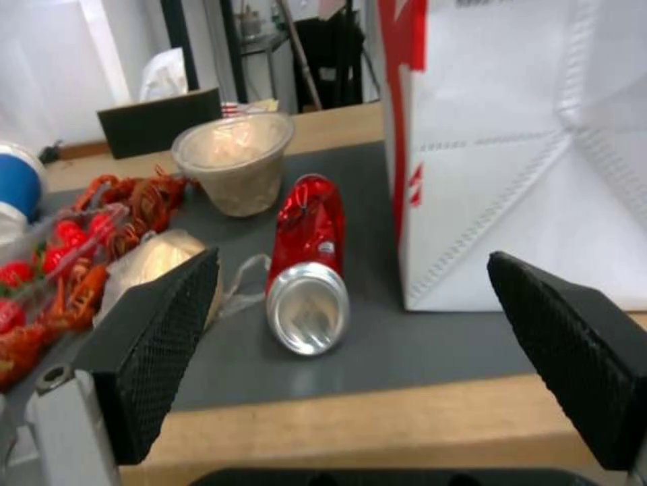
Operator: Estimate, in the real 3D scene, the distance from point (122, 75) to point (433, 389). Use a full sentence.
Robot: The direct distance between point (122, 75) and point (433, 389) works out to 33.8 inches.
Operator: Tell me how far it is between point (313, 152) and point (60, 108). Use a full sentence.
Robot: A straight line from point (313, 152) to point (60, 108) would be 25.3 inches long.
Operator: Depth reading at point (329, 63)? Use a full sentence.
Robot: The camera is separated from point (329, 63) by 102.1 inches.
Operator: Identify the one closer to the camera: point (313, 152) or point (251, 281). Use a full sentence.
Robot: Looking at point (313, 152) and point (251, 281), the camera sits closer to point (251, 281).
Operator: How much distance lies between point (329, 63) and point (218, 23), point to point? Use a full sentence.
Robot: The distance of point (329, 63) from point (218, 23) is about 60.2 inches.
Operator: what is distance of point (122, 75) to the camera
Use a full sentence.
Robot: Point (122, 75) has a depth from the camera of 30.0 inches.
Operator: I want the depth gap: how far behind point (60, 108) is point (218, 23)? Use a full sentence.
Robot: Point (218, 23) is farther from the camera than point (60, 108) by 17.5 inches.
